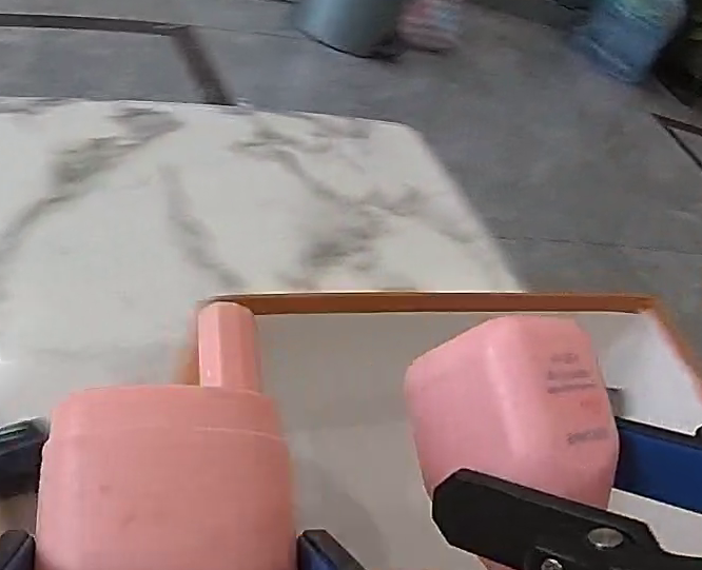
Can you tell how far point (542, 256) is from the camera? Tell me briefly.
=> Estimated at 145.2 cm.
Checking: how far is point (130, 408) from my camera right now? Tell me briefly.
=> Somewhere near 12.2 cm.
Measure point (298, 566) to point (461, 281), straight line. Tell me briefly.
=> They're about 46.6 cm apart.
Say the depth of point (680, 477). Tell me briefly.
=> Maybe 17.4 cm.
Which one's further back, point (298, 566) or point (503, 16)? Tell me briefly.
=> The farther one is point (503, 16).
